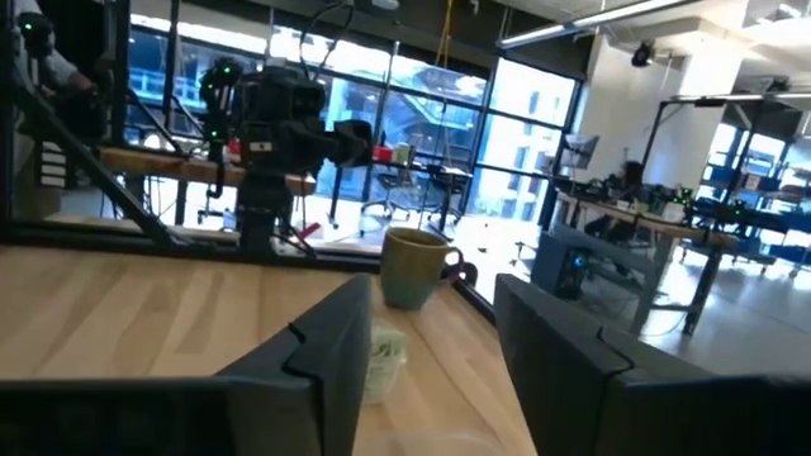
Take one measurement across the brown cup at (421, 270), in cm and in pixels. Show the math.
Actual size ≈ 12.5 cm
Endpoints: (418, 309), (424, 232)
Apparent size = √((424 − 418)² + (309 − 232)²) = 77 px
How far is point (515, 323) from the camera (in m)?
0.095
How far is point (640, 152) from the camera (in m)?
4.788
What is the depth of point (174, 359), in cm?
41.5
